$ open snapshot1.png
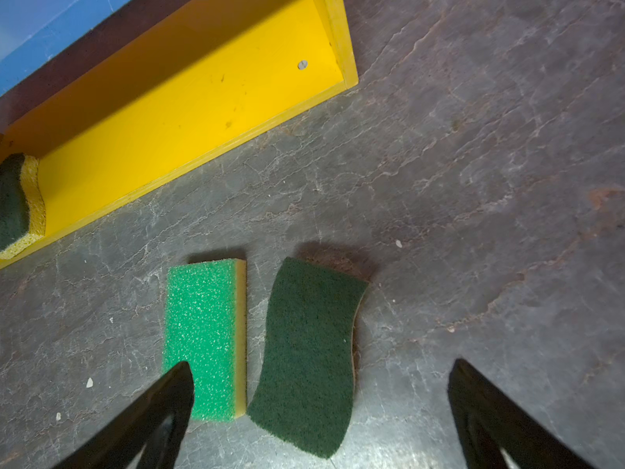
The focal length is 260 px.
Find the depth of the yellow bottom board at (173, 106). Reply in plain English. That's 28.9 cm.
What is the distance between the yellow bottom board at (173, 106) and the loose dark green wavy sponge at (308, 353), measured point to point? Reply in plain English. They're about 27.8 cm apart.
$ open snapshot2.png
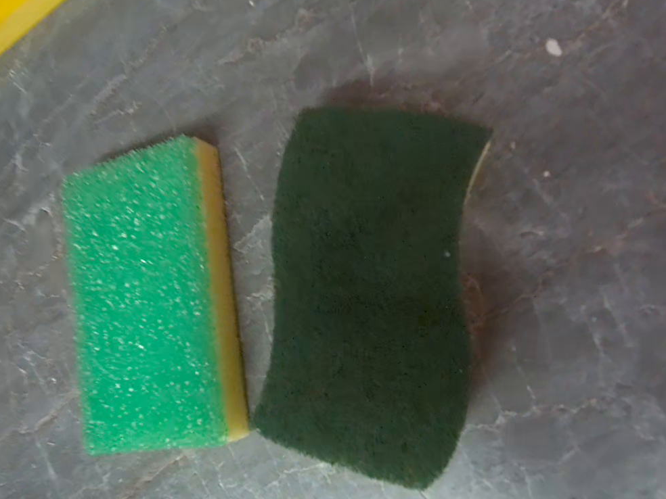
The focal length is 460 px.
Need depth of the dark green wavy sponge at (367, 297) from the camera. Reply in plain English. The dark green wavy sponge at (367, 297) sits about 14.6 cm away.
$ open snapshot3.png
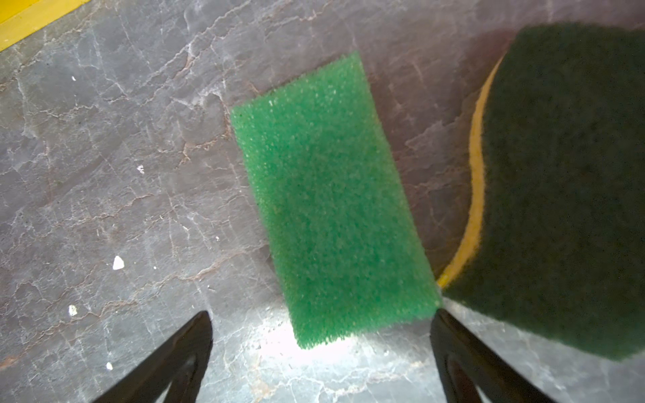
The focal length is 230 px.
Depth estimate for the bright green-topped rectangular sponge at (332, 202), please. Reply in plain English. Looks like 10.3 cm.
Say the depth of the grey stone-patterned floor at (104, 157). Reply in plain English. That's 14.9 cm.
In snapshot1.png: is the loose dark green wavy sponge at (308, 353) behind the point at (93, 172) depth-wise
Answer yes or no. No
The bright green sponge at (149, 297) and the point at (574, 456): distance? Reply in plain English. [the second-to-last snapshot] roughly 16.2 cm
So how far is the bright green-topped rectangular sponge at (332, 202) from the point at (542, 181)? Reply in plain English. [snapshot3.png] Roughly 8.0 cm.
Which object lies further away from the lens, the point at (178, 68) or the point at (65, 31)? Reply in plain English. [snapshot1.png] the point at (178, 68)
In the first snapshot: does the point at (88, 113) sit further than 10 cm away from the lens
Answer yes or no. Yes
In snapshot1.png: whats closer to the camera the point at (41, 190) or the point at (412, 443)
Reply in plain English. The point at (412, 443), I think.
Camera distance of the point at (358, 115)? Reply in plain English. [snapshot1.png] 23.1 cm from the camera.
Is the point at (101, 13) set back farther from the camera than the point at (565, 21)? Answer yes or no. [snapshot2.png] Yes
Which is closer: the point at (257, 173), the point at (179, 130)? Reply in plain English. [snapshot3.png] The point at (257, 173) is closest.
